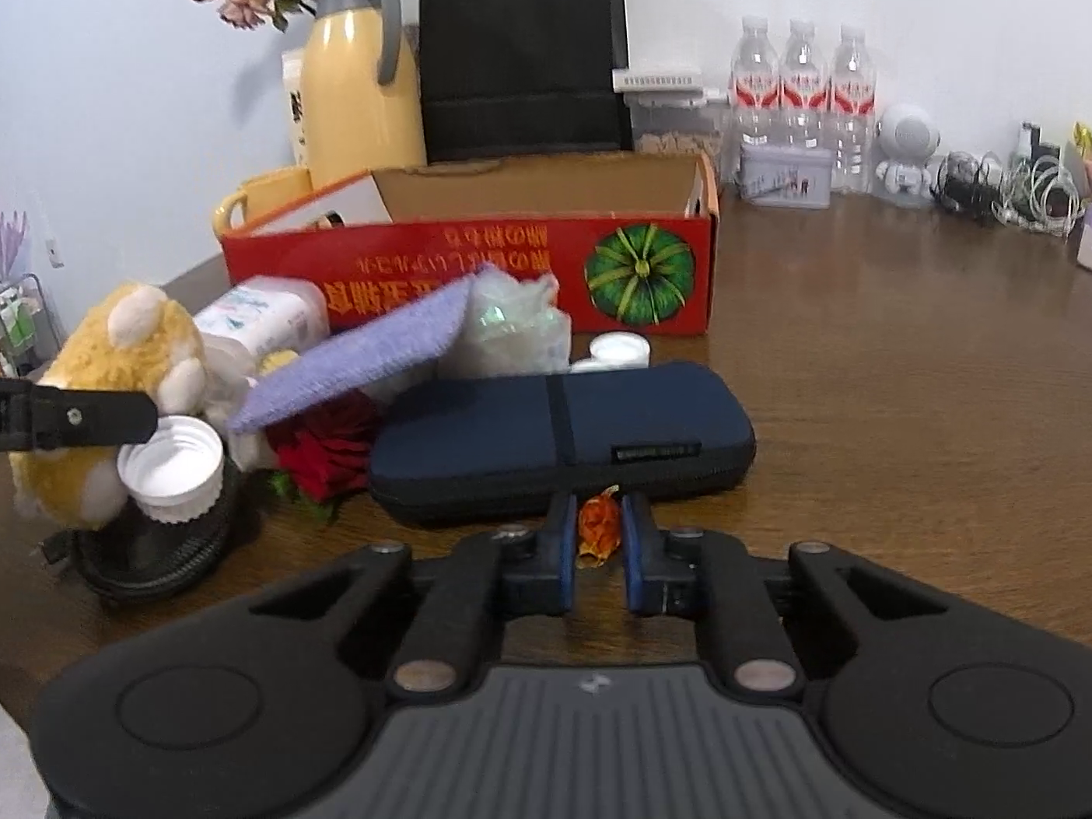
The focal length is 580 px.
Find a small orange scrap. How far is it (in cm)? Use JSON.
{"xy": [598, 515], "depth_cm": 17.8}
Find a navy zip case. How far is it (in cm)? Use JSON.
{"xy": [460, 448], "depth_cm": 19.1}
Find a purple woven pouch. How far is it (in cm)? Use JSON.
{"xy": [421, 329], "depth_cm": 18.8}
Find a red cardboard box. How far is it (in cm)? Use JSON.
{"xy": [624, 227], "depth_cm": 29.3}
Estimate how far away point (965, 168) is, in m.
0.594
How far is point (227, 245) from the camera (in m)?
0.334
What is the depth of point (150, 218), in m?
0.951
